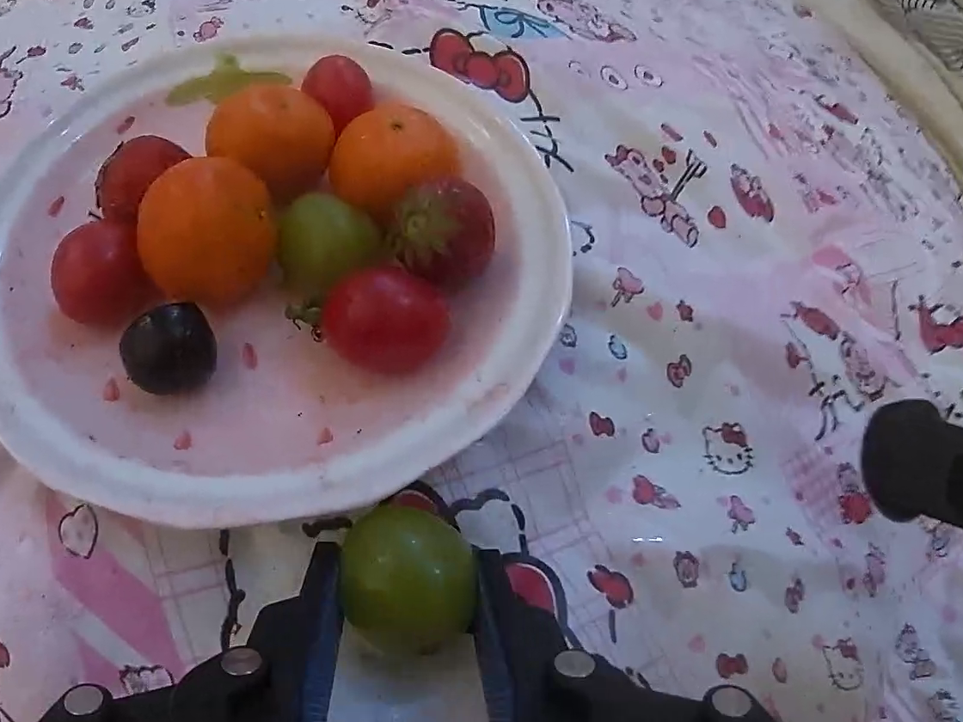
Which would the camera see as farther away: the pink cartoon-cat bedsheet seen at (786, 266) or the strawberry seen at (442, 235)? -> the pink cartoon-cat bedsheet
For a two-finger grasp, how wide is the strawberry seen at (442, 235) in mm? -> 30 mm
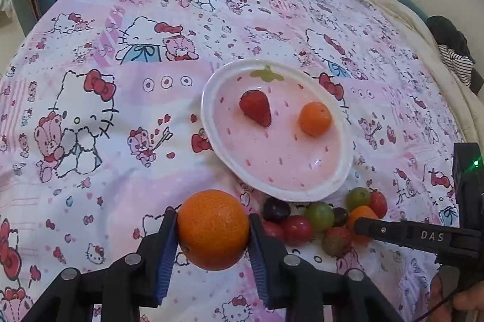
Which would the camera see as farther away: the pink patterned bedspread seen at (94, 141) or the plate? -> the plate
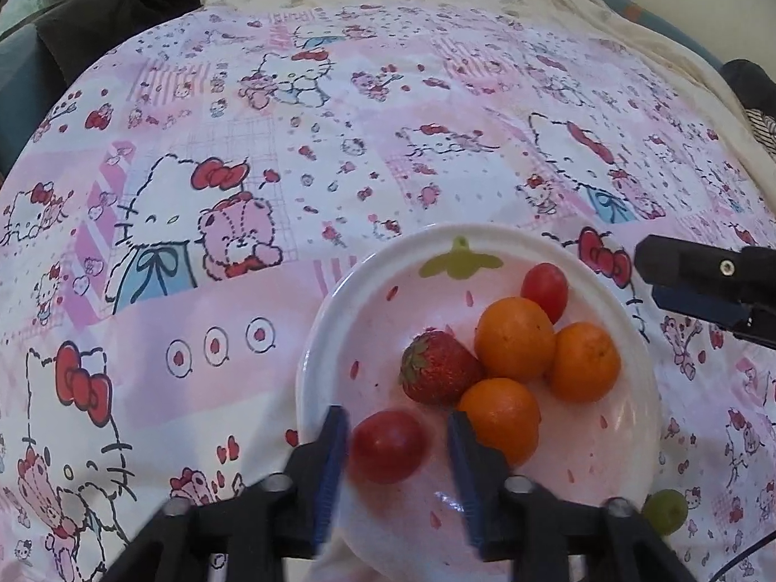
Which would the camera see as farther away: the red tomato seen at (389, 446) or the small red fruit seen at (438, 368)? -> the small red fruit
